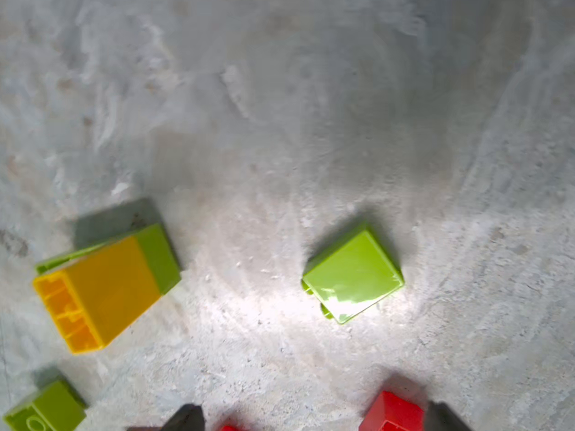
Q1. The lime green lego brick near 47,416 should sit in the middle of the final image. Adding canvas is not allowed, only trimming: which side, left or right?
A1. right

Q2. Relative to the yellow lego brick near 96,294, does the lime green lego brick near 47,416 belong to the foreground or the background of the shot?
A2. the background

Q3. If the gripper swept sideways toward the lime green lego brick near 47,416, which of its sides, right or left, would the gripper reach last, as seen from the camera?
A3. left

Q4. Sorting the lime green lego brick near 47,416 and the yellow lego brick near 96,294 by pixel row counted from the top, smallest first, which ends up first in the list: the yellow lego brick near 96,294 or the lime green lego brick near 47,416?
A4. the yellow lego brick

